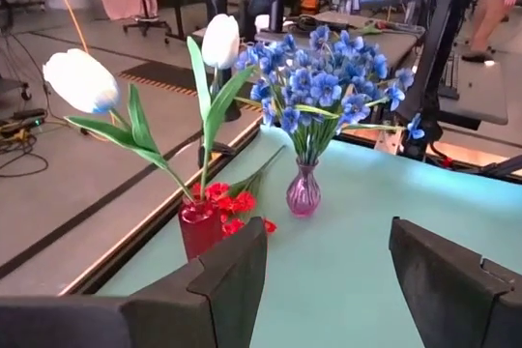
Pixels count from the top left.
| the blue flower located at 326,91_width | 3.6 cm |
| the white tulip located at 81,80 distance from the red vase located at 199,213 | 20.9 cm |
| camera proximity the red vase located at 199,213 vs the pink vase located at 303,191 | the red vase |
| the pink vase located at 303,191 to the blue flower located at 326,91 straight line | 20.6 cm |
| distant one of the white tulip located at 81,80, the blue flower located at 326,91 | the blue flower |
